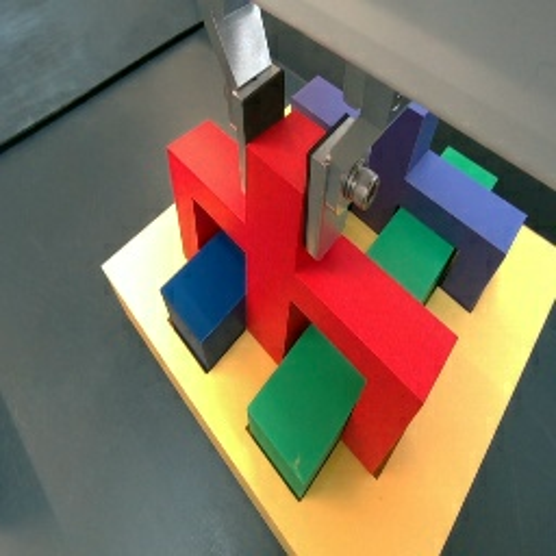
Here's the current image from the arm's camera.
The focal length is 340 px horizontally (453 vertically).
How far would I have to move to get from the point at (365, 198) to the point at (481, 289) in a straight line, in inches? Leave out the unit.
5.2
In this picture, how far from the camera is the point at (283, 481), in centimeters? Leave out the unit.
17.2
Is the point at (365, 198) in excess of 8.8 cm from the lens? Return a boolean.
true
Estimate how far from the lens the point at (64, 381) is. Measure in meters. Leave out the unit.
0.252
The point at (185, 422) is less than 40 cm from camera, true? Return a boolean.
true
